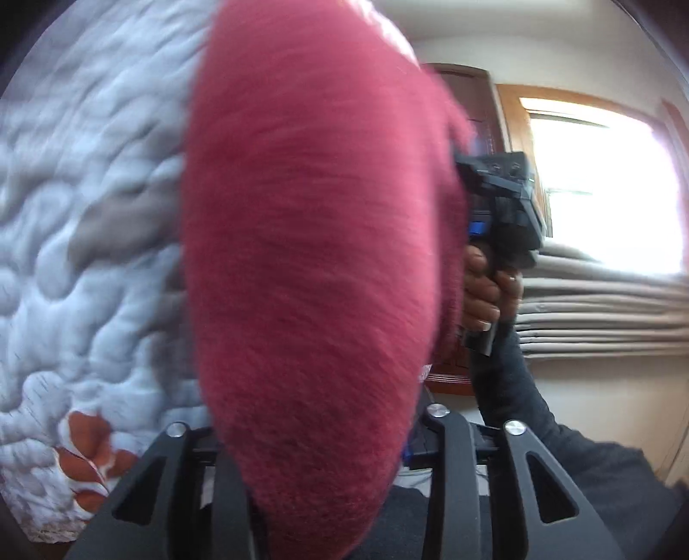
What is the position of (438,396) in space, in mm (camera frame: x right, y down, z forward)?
(449, 493, 1129)

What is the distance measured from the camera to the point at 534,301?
918mm

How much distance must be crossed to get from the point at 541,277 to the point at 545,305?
0.12 m

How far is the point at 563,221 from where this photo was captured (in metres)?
1.02

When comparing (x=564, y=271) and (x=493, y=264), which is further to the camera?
(x=564, y=271)

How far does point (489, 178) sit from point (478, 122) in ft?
4.72

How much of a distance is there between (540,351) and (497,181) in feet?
3.54

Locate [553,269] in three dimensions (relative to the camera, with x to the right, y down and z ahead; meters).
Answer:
(0.890, -0.097, 0.857)

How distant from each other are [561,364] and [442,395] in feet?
2.04

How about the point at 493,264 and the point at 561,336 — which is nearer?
the point at 493,264

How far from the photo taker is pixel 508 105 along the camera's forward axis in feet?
3.43

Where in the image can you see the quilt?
[86,241]

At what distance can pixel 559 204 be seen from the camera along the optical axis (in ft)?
3.37

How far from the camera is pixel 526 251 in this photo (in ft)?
0.65

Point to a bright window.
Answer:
(603, 189)

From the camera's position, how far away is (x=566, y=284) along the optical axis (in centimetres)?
82.7

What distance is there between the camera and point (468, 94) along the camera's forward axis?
1.10 meters

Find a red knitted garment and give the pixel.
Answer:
(314, 267)

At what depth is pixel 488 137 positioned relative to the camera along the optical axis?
1082 mm

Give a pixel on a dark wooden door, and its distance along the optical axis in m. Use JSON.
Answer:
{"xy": [478, 125], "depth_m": 1.093}
